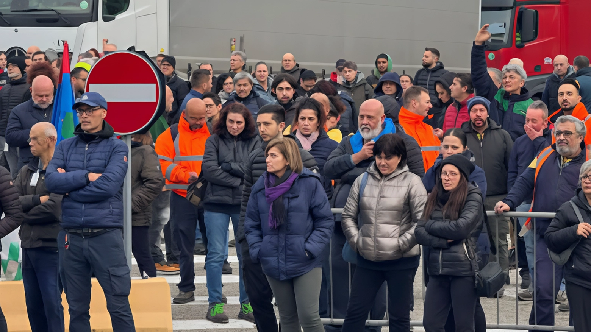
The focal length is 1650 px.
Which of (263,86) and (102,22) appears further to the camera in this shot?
(102,22)

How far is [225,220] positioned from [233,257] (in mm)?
6230

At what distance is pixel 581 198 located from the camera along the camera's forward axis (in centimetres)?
1300

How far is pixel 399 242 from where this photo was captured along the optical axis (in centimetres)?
1323

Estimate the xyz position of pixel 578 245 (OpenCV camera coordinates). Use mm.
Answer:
(2189, 616, 12805)

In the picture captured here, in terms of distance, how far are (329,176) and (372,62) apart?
66.1 ft

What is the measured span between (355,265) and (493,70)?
854cm

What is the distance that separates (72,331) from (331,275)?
2830 mm

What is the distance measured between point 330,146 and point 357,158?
142 cm

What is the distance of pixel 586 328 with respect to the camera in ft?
42.1

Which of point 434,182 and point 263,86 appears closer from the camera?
point 434,182

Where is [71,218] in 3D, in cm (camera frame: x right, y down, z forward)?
(-177, 42, 1304)

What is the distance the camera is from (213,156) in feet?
53.4

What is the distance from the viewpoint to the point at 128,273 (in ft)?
43.8

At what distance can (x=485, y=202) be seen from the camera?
18.4m

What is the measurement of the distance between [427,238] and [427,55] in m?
15.5

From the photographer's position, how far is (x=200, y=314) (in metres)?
16.8

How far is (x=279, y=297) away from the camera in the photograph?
13141 millimetres

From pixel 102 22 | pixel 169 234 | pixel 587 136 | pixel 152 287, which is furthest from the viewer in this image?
pixel 102 22

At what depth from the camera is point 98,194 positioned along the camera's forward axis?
42.4 feet

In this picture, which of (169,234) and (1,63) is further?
(1,63)

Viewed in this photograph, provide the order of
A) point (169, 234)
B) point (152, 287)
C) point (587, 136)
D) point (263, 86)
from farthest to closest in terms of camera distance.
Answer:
point (263, 86) > point (169, 234) > point (587, 136) > point (152, 287)

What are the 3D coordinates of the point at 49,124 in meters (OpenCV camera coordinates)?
(-2.13, -0.36, 14.32)
